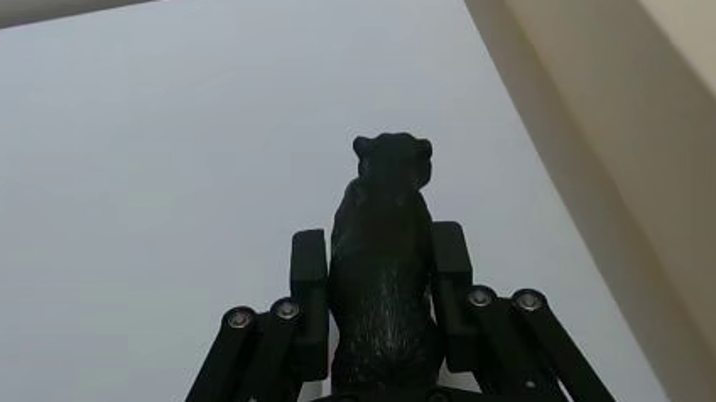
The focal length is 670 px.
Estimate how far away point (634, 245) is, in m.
0.204
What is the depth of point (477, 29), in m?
0.265
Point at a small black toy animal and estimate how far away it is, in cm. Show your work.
Position in the image: (380, 244)
Edges: (331, 263), (431, 259)
Span in pixels = sqrt((431 - 331)^2 + (263 - 259)^2) = 100 px
Physical span ≈ 2.4 cm
Distance from the camera = focal length * physical span / span in pixels = 670 * 2.4 / 100 = 16.1 cm
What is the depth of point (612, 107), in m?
0.187
